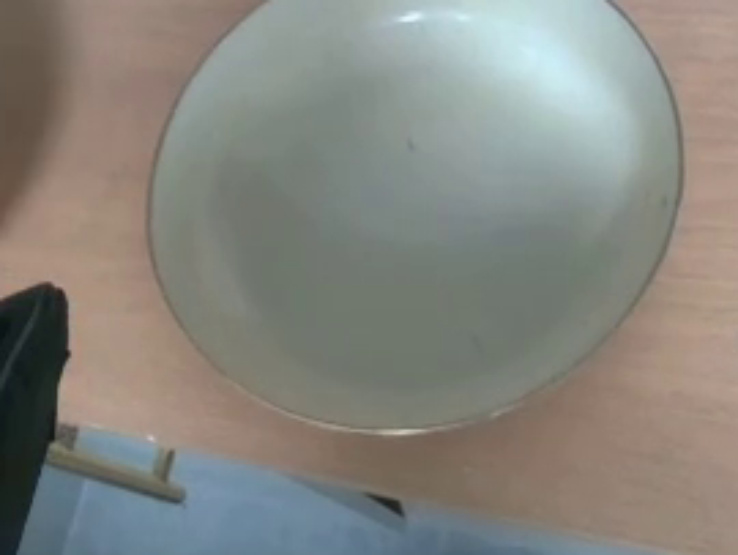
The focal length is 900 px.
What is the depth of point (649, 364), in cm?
25.1
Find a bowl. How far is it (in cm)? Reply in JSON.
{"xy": [419, 179], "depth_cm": 28.7}
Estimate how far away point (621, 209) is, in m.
0.258
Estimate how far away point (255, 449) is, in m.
0.268
